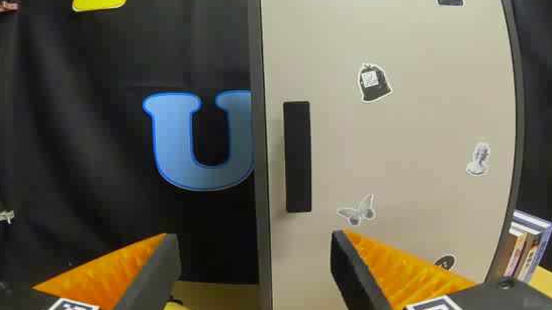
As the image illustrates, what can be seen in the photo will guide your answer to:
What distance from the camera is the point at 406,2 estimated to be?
335 mm

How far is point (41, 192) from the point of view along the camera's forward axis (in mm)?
782

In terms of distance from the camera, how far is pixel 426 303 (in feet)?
0.274

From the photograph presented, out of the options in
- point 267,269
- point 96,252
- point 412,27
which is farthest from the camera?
point 96,252

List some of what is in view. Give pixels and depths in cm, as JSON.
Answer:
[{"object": "dark vertical handle", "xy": [298, 157], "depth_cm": 35.7}, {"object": "tall beige cabinet", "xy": [386, 109], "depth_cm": 36.3}]

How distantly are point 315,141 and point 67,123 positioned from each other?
28.77 inches

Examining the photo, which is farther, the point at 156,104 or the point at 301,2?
the point at 156,104

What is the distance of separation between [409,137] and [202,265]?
2.457 ft

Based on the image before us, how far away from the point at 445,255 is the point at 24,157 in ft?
3.375

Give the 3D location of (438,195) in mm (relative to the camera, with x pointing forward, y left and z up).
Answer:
(381, -207, -69)

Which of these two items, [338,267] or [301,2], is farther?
[301,2]

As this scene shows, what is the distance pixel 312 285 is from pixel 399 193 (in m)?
0.185

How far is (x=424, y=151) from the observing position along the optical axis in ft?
1.216

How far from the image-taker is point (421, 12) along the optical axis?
33.6 centimetres

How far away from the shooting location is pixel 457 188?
37.8cm

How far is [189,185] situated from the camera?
2.739 feet

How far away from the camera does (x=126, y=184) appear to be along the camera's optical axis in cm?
82.2

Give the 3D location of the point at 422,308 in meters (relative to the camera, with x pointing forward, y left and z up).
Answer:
(0.080, -0.043, -0.055)
